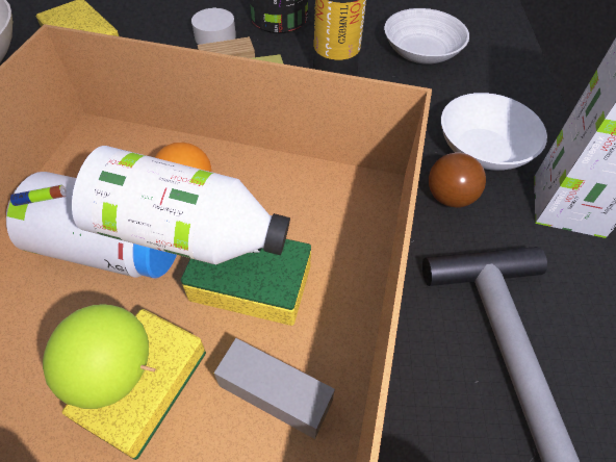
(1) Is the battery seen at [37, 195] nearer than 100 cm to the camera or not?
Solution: yep
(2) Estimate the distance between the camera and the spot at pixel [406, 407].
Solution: approx. 39.7 cm
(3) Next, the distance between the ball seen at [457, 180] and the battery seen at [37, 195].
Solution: approx. 37.9 cm
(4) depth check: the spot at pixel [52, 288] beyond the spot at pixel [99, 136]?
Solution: nope
